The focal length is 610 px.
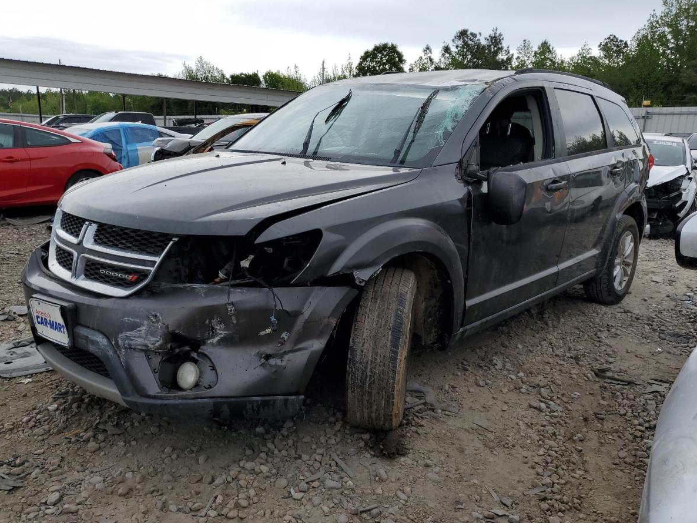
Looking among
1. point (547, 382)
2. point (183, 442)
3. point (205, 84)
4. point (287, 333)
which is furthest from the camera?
point (205, 84)

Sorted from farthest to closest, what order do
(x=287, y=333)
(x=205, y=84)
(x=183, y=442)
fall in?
1. (x=205, y=84)
2. (x=183, y=442)
3. (x=287, y=333)

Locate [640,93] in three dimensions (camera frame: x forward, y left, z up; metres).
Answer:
(57.54, -27.51, 15.85)

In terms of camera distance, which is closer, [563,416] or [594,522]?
[594,522]

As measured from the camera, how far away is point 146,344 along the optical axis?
2.25 meters

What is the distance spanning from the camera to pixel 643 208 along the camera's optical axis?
526cm

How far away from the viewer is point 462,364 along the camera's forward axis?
3.79 metres

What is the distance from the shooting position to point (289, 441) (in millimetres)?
2825

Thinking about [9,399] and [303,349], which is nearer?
[303,349]

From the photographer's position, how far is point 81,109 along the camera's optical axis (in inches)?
3023

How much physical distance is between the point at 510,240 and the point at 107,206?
2.12 meters

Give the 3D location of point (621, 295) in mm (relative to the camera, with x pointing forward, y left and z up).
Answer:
(5190, -2317, -291)

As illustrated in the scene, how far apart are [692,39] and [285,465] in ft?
223

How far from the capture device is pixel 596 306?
5.09m

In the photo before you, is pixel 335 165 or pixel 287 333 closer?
pixel 287 333

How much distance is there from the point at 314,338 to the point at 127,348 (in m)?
0.71

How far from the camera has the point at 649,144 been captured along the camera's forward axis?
10.2m

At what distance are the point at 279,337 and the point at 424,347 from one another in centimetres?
137

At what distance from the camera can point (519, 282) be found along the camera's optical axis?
3.62 metres

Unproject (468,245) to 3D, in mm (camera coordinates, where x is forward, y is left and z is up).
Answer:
(3129, -617, 80)

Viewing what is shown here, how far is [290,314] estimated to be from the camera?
2.36 metres

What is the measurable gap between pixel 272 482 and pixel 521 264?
1919 millimetres

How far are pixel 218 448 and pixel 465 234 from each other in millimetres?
1576
